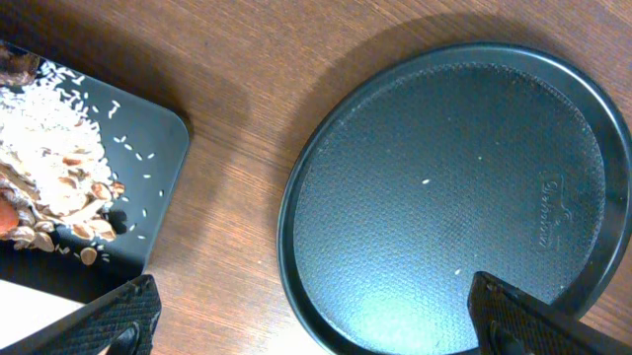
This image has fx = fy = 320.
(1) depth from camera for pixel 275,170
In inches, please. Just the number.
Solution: 11.9
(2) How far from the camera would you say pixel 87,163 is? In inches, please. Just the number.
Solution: 10.9
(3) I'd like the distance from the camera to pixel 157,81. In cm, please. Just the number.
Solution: 27.3
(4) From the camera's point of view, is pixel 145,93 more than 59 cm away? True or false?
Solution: false
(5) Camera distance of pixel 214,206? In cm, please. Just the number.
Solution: 30.6
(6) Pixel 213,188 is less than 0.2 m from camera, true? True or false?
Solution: false
